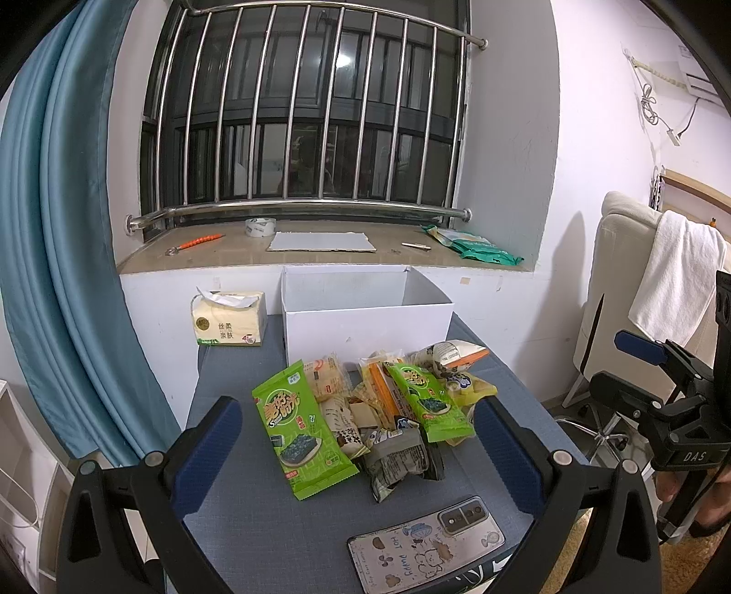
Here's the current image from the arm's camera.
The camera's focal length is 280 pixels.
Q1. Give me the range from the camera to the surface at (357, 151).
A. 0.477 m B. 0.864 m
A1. B.

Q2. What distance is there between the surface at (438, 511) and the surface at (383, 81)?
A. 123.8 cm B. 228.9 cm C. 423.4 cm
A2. A.

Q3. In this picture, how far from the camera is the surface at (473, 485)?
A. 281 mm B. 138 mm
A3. A.

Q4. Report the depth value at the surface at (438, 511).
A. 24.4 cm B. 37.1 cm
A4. A.

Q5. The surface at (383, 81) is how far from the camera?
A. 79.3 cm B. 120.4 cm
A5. A.

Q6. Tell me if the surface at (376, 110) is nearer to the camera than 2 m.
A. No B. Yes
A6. B.

